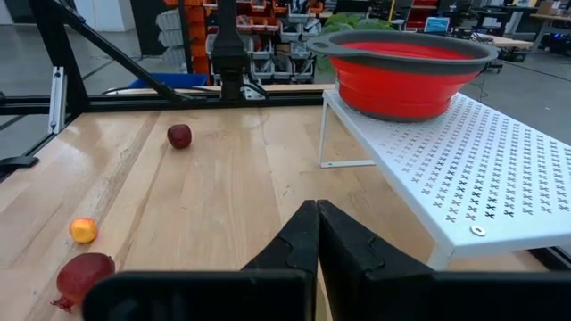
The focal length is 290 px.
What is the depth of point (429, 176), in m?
0.25
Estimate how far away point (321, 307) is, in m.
0.29
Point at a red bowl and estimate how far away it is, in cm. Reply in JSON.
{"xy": [403, 70], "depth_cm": 28.5}
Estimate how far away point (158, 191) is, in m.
0.44
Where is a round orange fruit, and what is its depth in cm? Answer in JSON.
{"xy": [82, 226], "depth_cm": 33.9}
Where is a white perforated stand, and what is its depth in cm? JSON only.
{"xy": [476, 170], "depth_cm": 25.8}
